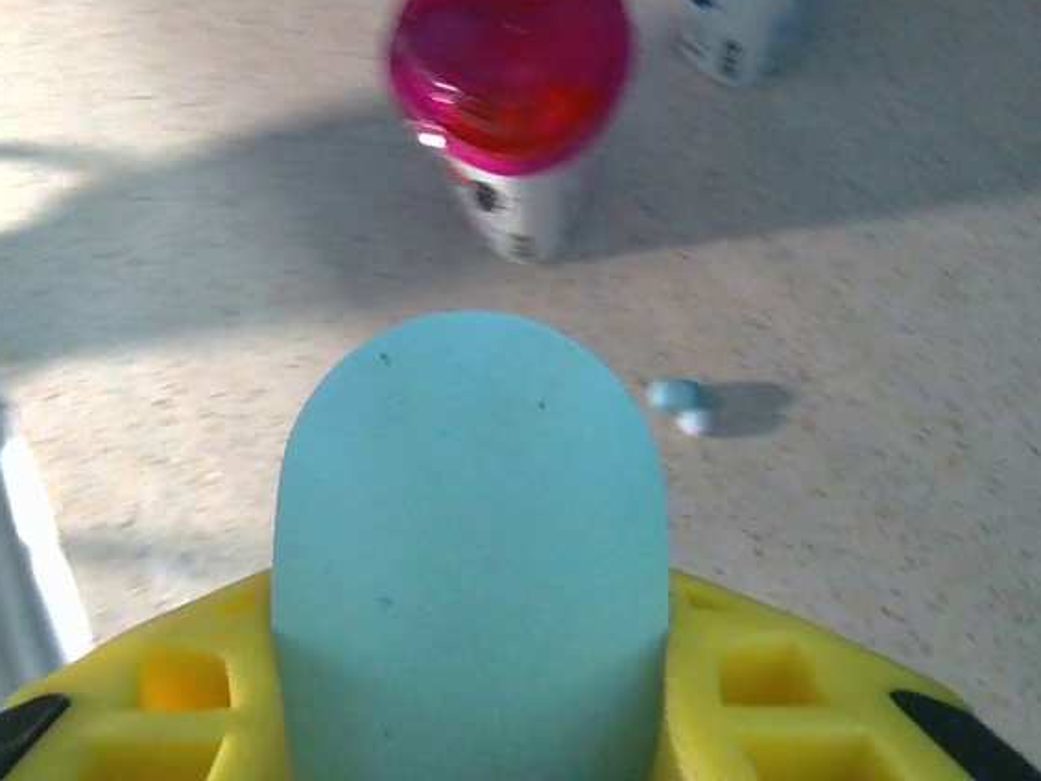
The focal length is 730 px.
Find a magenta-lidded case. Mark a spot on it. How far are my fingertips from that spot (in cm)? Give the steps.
Where the fingertips would meet: pixel (474, 613), depth ~ 9.3 cm
Magenta-lidded case: pixel (512, 71), depth ~ 26.2 cm
Forward = object depth - fingertip depth = 26.2 - 9.3 = 16.9 cm
Right of the fingertips ~ 1.6 cm
Down from the fingertips ~ -13.4 cm
Straight-line distance = sqrt(forward**2 + right**2 + down**2) = sqrt(16.9**2 + 1.6**2 + (-13.4)**2) = 21.6 cm
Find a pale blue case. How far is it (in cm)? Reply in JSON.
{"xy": [471, 525], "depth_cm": 7.1}
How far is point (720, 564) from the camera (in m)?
0.276
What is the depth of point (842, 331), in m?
0.310
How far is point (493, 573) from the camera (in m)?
0.070
